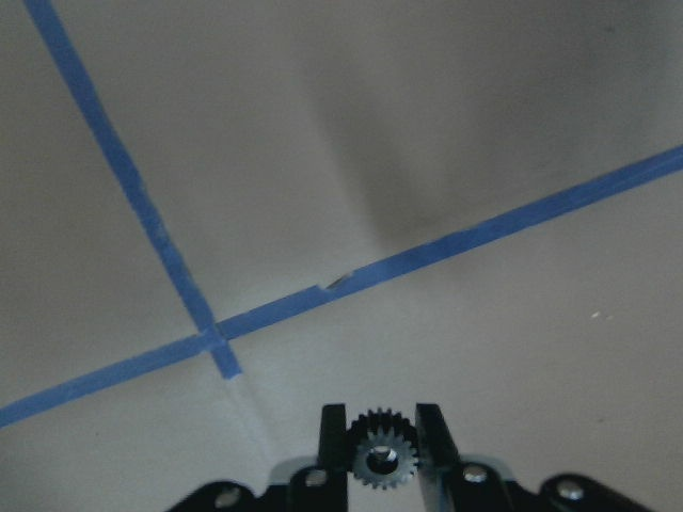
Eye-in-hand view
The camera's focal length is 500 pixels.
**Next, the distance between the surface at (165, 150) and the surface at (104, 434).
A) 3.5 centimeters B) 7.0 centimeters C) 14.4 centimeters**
C

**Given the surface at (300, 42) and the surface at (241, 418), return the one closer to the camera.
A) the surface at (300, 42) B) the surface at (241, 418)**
A

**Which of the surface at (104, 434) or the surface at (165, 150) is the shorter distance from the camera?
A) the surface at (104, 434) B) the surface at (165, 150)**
B

